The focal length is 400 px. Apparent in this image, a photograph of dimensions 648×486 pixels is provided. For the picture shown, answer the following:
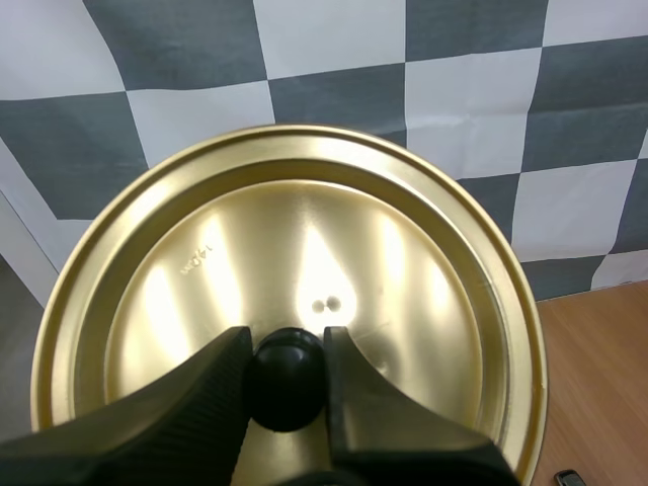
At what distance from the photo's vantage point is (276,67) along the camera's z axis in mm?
428

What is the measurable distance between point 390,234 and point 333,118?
33.3 centimetres

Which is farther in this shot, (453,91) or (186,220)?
(453,91)

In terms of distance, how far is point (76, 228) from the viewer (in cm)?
51.3

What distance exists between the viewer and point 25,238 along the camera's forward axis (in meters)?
0.51

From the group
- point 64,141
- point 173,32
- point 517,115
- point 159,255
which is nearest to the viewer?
point 159,255

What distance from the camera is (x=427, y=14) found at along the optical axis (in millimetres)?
419

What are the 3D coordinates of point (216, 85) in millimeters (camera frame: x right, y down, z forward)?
(-125, -171, 426)

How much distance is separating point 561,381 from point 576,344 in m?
0.07

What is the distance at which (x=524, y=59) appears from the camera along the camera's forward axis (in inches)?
17.69

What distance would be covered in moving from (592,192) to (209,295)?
574 mm

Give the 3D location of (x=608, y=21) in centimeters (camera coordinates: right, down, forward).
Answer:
(30.4, -24.3, 42.9)

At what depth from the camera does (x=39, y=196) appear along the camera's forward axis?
483 mm

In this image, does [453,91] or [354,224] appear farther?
[453,91]

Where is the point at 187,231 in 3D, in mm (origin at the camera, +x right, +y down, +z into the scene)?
(-60, -5, 165)

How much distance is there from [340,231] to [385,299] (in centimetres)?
3.4

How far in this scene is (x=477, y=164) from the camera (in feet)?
1.71

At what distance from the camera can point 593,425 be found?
48.7 cm

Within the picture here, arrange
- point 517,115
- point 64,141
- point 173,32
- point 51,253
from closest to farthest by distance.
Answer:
point 173,32 → point 64,141 → point 517,115 → point 51,253

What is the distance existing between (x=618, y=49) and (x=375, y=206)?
0.46 meters

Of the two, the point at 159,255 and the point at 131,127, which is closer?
the point at 159,255

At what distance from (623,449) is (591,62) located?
0.46 meters

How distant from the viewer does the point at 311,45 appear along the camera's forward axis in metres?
0.42
